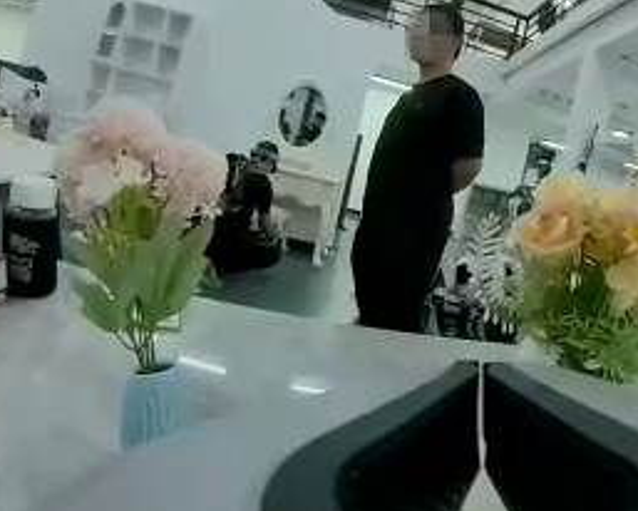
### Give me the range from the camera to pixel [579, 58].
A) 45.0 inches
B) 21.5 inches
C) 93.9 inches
C

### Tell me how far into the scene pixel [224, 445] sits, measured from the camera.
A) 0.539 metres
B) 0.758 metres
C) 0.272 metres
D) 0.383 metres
D

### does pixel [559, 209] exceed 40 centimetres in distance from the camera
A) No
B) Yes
A

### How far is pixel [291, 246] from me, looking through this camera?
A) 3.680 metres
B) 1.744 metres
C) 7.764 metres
A

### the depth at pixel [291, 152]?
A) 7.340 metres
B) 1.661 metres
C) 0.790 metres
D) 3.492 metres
D

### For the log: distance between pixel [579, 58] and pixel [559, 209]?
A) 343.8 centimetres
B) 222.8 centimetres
A

